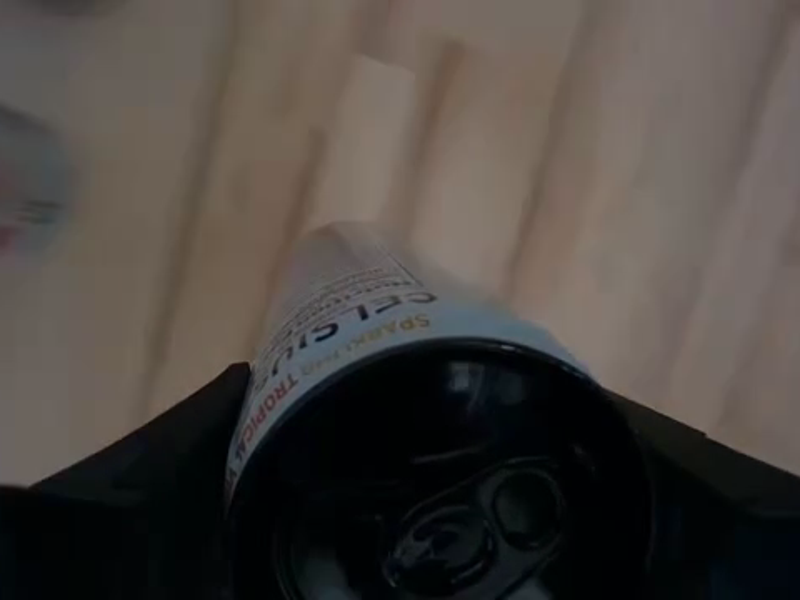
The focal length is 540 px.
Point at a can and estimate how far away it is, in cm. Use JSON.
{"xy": [437, 467], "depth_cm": 7.0}
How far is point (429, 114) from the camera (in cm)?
35.1
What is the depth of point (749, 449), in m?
0.401
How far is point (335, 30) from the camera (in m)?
0.340
